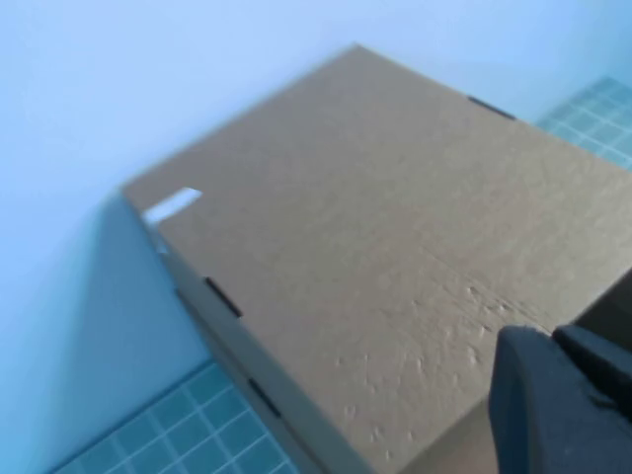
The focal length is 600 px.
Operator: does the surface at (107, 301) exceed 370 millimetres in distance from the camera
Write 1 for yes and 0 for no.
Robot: 1
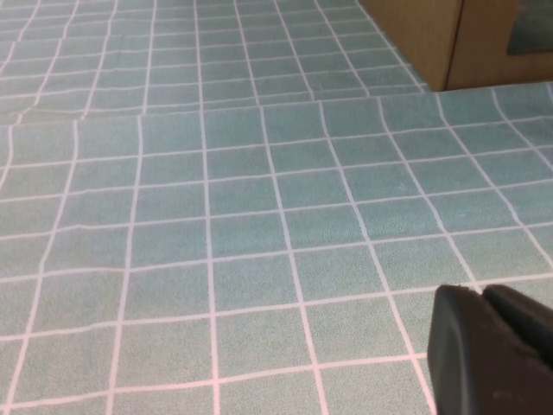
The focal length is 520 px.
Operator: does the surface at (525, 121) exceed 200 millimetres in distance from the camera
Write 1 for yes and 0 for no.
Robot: 1
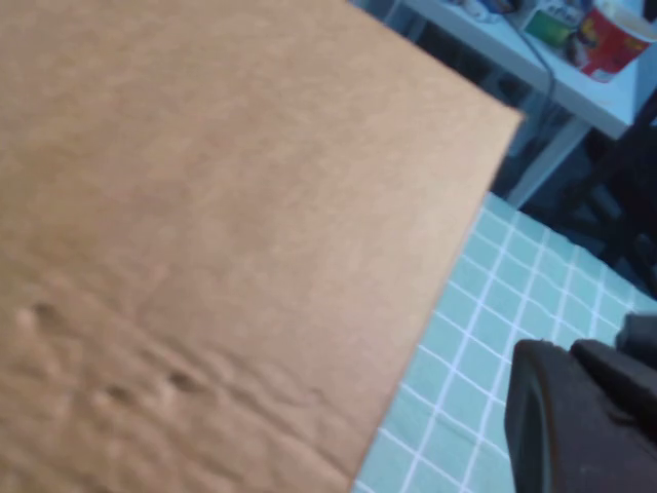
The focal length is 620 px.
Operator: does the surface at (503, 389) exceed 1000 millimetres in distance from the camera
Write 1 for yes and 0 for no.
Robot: 0
